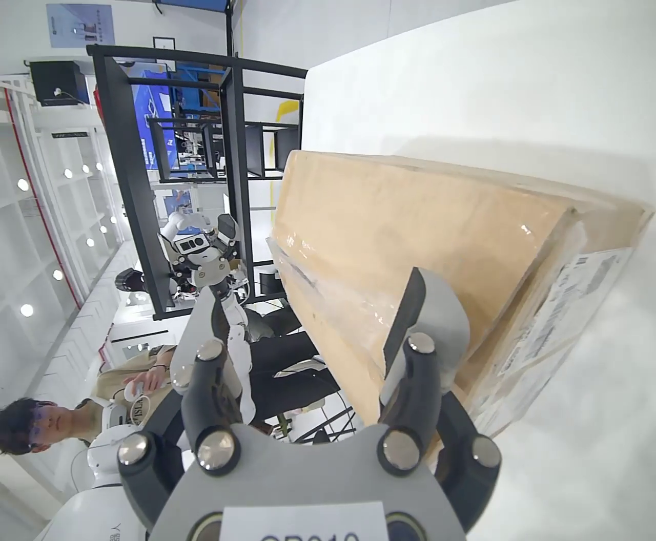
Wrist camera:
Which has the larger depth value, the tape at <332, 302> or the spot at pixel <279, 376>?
the spot at pixel <279, 376>
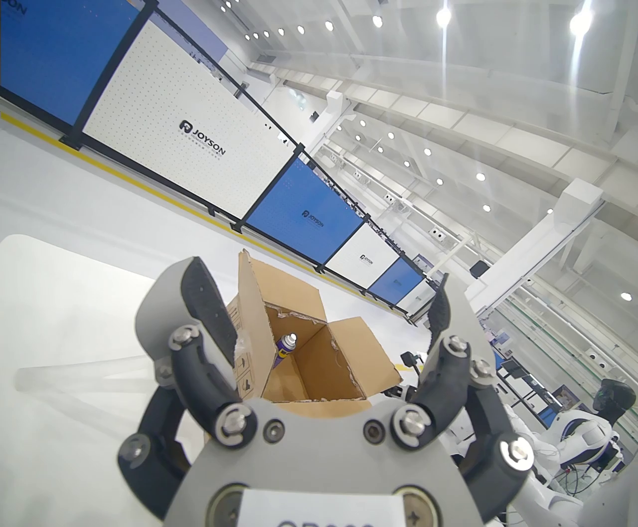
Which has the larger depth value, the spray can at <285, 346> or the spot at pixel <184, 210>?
the spot at pixel <184, 210>
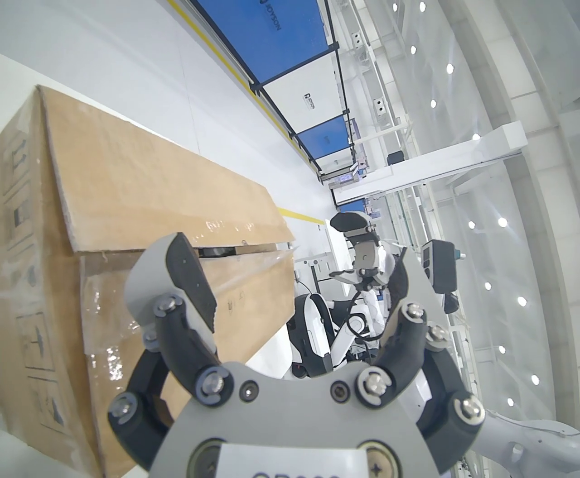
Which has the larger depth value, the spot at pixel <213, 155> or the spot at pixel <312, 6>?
the spot at pixel <312, 6>
